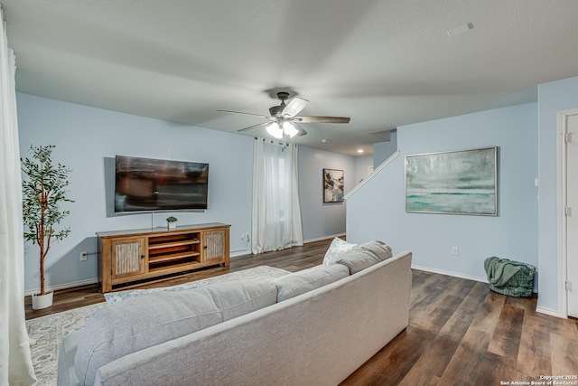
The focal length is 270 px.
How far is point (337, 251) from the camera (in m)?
2.490
